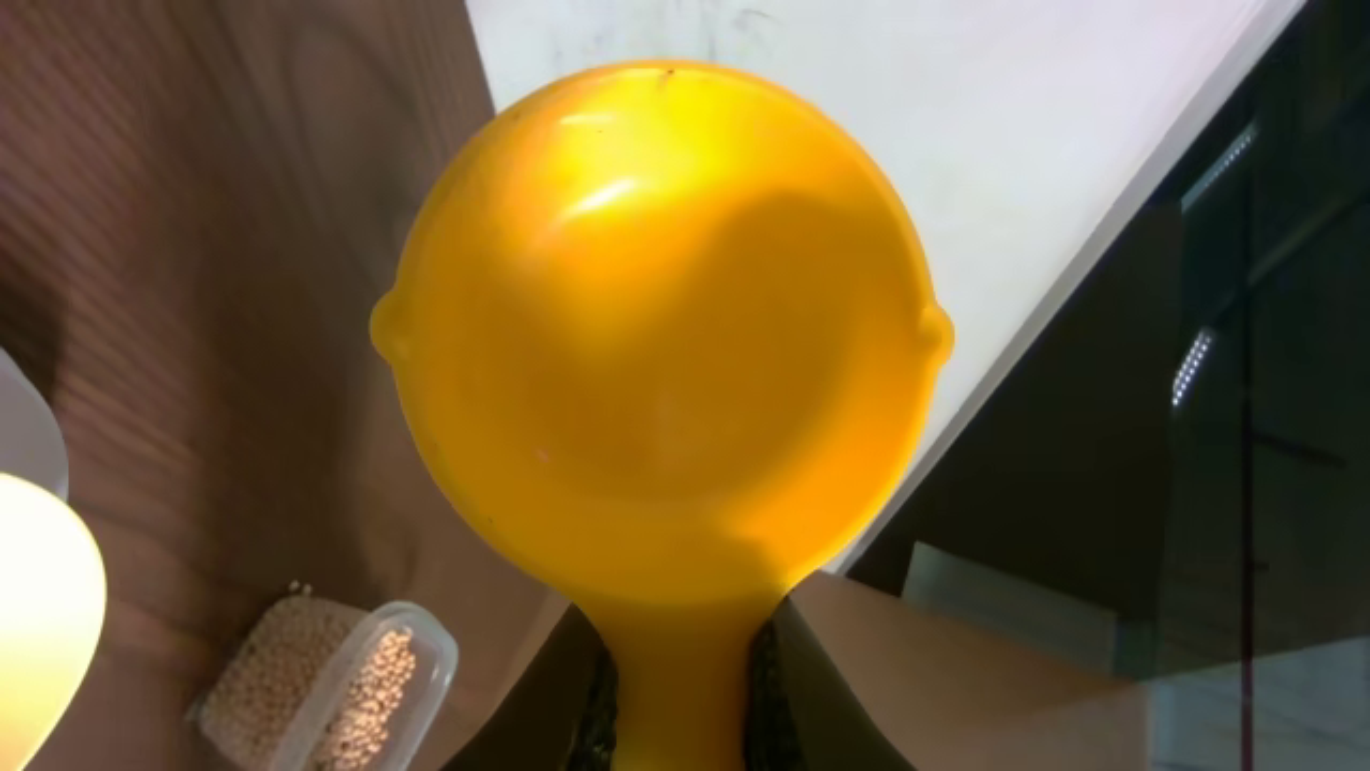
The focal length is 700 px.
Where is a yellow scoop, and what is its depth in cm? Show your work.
Location: (666, 322)
Edges: (536, 576), (794, 97)
Apparent span = sqrt((794 - 536)^2 + (576 - 97)^2) = 544 px
Actual span ≈ 6.7 cm
Distance = focal length * actual span / apparent span = 700 * 6.7 / 544 = 8.6 cm
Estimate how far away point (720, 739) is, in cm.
8.0
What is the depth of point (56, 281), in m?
0.232
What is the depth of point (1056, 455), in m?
1.021
